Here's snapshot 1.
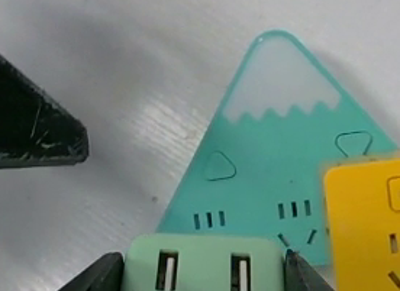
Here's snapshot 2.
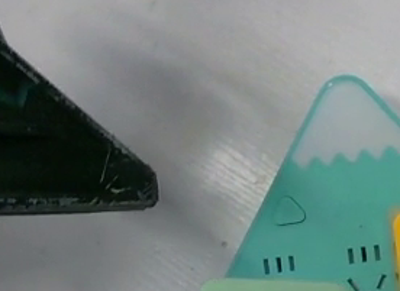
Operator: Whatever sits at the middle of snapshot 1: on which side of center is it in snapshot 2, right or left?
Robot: right
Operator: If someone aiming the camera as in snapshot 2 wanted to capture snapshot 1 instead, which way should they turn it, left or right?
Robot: right
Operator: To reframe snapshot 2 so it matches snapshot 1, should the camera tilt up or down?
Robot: down
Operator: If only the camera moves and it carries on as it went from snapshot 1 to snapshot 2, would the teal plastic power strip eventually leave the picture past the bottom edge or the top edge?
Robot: the bottom edge
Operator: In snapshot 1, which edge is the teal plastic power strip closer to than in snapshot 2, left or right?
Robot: left
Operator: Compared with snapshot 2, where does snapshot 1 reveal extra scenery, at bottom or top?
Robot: bottom
